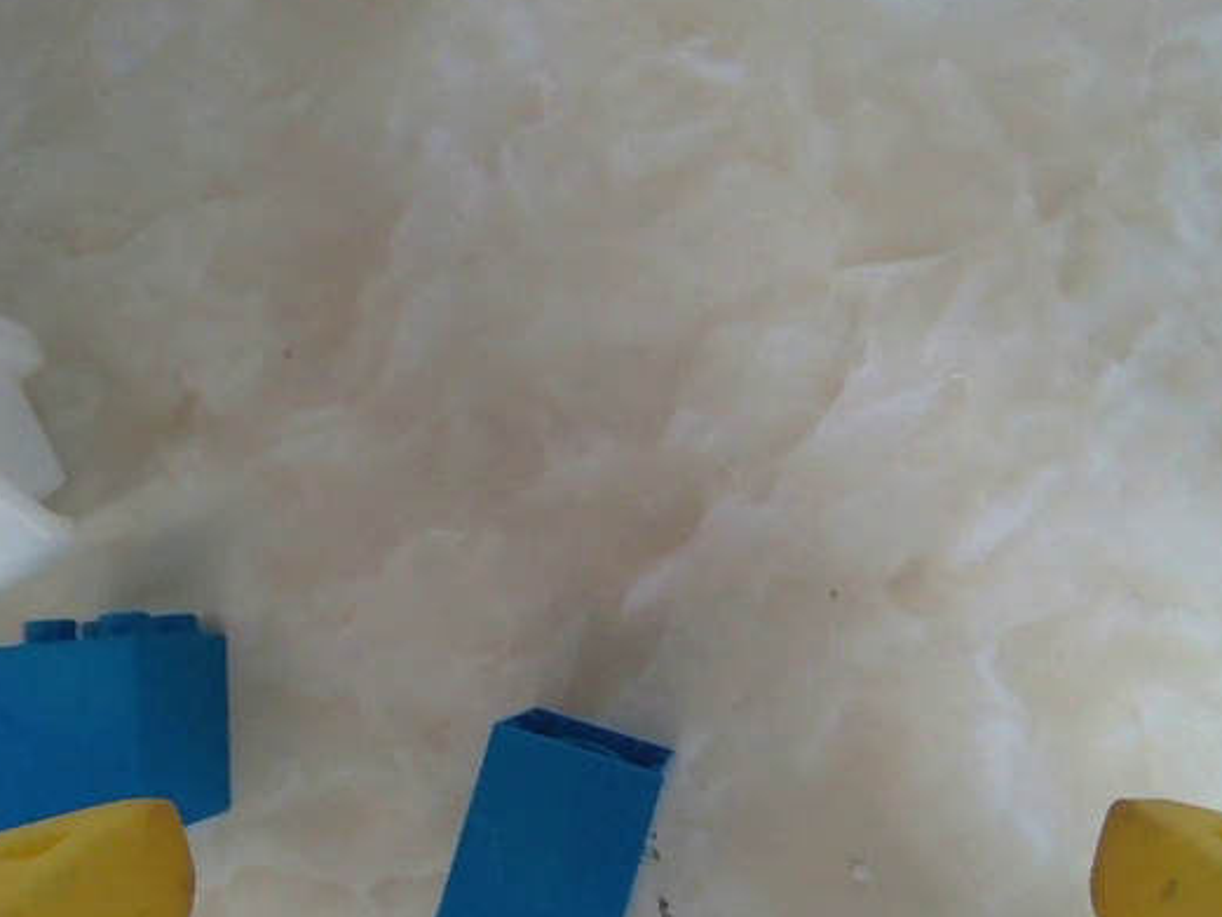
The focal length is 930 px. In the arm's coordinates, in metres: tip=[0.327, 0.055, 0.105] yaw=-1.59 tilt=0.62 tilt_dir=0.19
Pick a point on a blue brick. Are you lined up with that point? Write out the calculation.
Blue brick: pixel (552, 847)
Where the gripper would land if lowered straight down: (709, 745)
Offset right in the picture ≈ -0.025 m
Offset up in the picture ≈ -0.014 m
Picture right, in the arm's axes = (cos(yaw), sin(yaw)) = (cos(-1.59), sin(-1.59)) = (-0.019, -1.000)
Picture up, in the arm's axes = (-sin(yaw), cos(yaw)) = (1.000, -0.019)
Move = offset right × picture right + offset up × picture up = -0.025 × (-0.019, -1.000) + (-0.014) × (1.000, -0.019) = (-0.014, 0.025) m
Target = tip + move = (0.327, 0.055) + (-0.014, 0.025) = (0.313, 0.080) m
Length of the move = √((-0.014)² + 0.025²) = 0.029 m
Lined up (within 0.02 m)? 0.029 ≥ 0.02, so no
